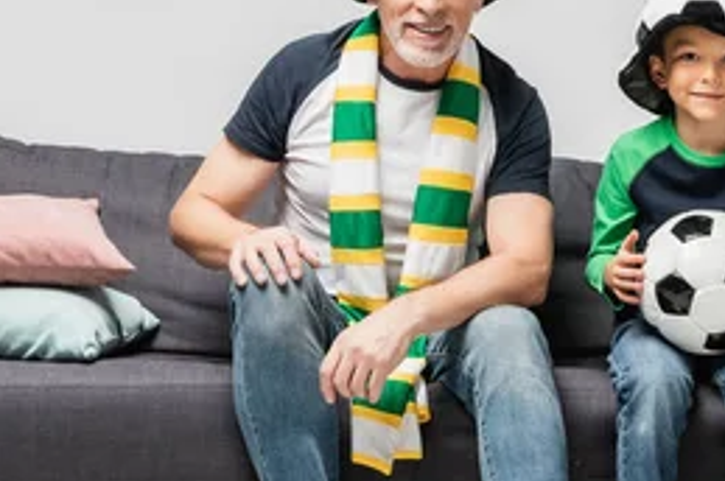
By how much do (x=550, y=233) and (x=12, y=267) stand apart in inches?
34.9

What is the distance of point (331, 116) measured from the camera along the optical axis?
153 inches

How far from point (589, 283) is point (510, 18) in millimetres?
1797

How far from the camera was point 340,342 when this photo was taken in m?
3.55

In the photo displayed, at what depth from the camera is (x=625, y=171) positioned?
12.8 feet

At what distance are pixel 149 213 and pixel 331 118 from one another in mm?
623

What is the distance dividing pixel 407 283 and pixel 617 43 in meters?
2.26

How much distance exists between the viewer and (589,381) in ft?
12.3

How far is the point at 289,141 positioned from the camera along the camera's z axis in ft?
12.9

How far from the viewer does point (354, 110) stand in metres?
3.83

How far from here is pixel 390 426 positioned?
3.62m

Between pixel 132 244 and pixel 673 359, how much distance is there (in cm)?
112

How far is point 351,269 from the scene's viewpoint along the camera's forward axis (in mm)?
3797

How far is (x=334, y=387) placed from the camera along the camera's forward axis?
3559 mm

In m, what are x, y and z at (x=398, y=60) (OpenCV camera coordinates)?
(0.06, -0.29, 3.87)

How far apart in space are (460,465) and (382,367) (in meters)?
0.23

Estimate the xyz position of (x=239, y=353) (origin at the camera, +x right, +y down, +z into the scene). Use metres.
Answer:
(-0.18, 0.17, 3.62)

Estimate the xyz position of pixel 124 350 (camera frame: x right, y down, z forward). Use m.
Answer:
(-0.40, 0.19, 4.10)
